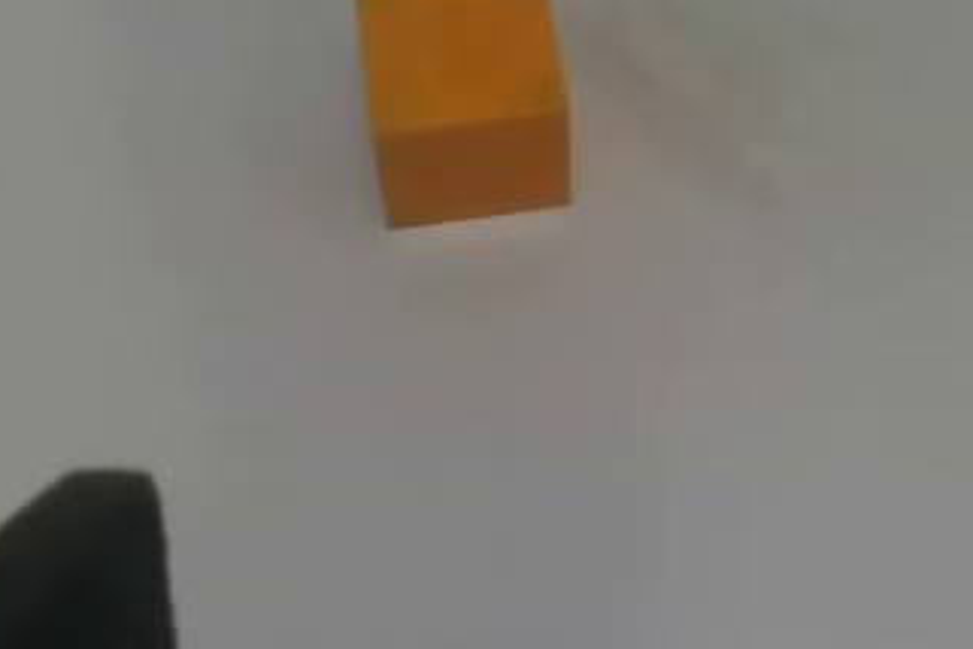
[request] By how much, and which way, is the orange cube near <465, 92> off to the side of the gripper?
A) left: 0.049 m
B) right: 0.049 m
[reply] A) left: 0.049 m
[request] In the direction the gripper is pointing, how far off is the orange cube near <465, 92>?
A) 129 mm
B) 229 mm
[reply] B) 229 mm
